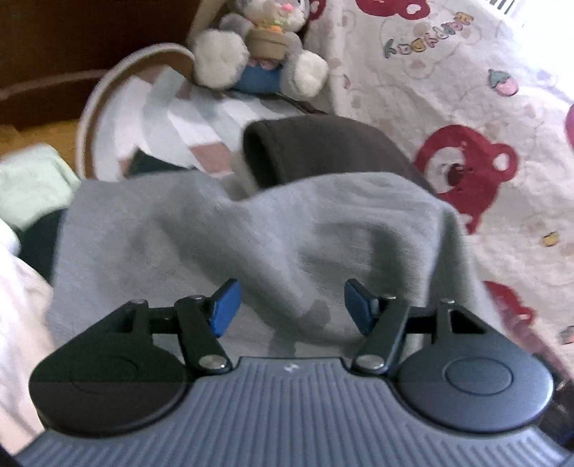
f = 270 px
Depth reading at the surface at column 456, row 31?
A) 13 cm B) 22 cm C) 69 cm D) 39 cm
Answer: D)
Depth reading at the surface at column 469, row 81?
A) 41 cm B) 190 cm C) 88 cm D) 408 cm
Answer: A)
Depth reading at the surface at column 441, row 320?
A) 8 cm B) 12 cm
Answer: A)
